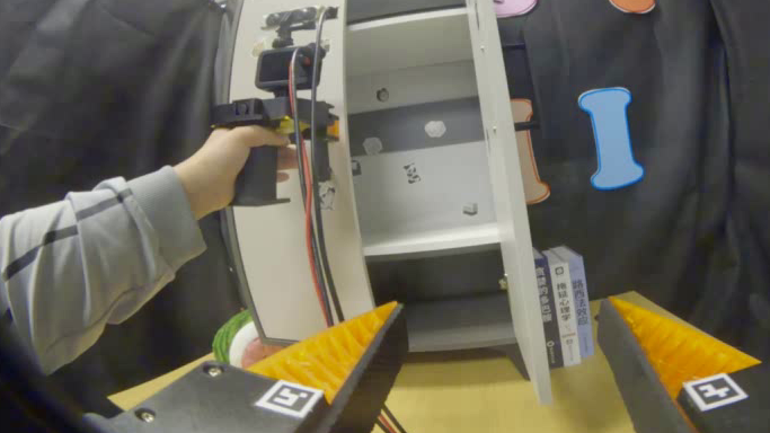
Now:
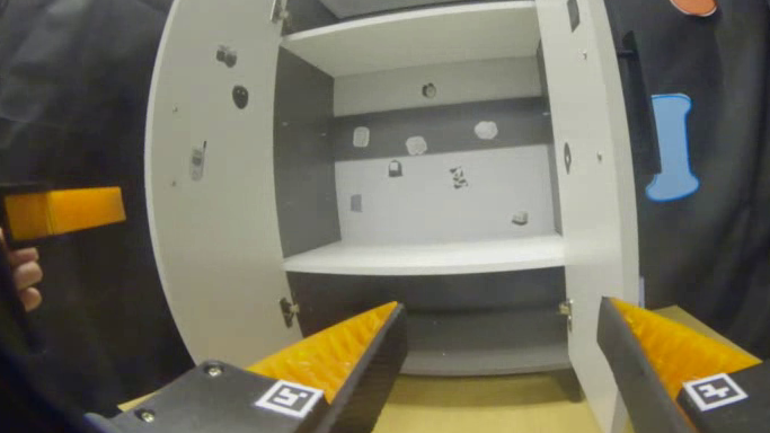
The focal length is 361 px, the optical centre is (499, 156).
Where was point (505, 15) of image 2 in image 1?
[442, 22]
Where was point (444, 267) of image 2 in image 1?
[394, 248]
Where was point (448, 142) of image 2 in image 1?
[401, 141]
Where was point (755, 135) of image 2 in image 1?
[698, 123]
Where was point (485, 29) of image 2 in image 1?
[426, 37]
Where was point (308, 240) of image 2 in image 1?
hidden
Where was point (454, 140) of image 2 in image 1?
[407, 139]
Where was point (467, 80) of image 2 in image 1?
[416, 84]
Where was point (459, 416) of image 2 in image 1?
[422, 395]
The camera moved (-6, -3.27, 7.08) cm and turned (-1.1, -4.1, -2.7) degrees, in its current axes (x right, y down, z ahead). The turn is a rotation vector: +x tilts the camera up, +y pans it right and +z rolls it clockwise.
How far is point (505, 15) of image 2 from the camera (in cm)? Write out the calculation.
In image 1: (442, 22)
Lens distortion: too large to triangulate
Depth ≈ 57.4 cm
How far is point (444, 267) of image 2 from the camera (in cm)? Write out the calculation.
In image 1: (394, 248)
Lens distortion: too large to triangulate
Depth ≈ 51.3 cm
